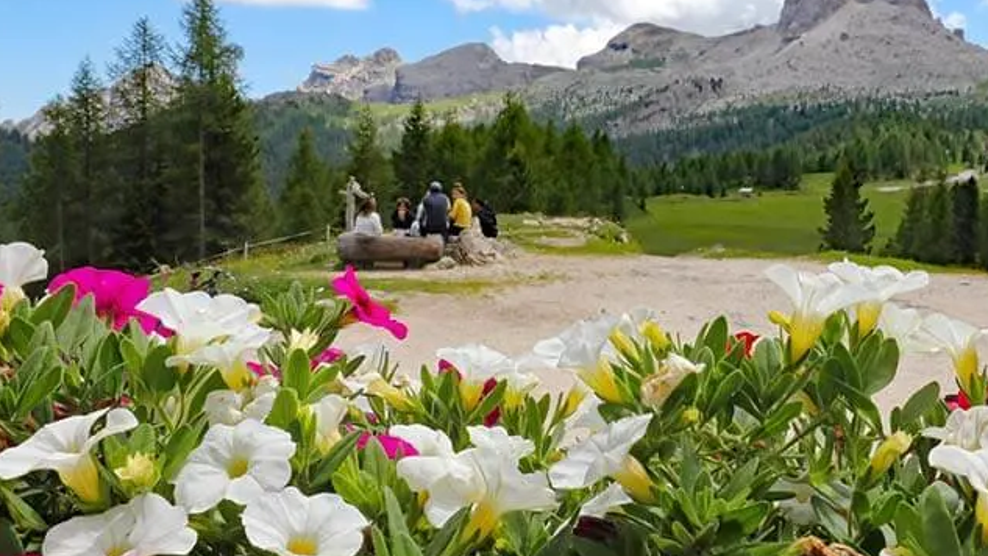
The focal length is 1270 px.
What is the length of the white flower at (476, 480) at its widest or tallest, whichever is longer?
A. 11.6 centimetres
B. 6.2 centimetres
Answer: B
